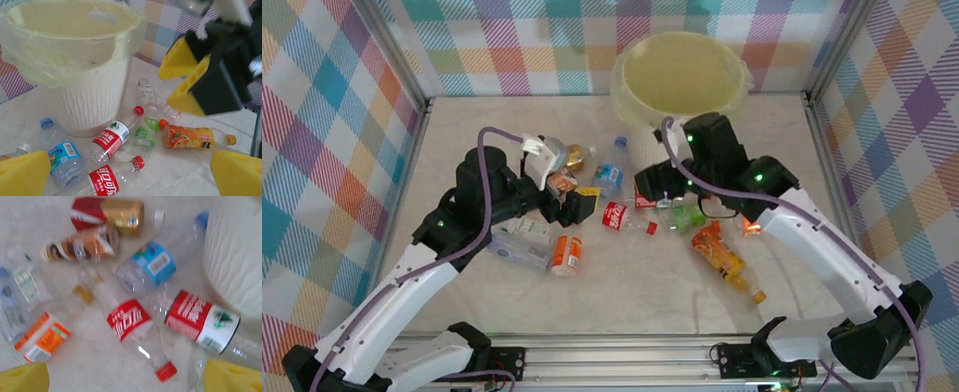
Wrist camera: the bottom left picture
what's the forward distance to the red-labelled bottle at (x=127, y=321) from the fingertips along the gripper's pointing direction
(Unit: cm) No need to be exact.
around 20 centimeters
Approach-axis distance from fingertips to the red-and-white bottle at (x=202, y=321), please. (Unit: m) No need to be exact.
around 0.18 meters
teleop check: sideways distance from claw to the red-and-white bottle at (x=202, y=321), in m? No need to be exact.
right by 0.11 meters
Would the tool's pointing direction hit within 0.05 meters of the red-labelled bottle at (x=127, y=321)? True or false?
false
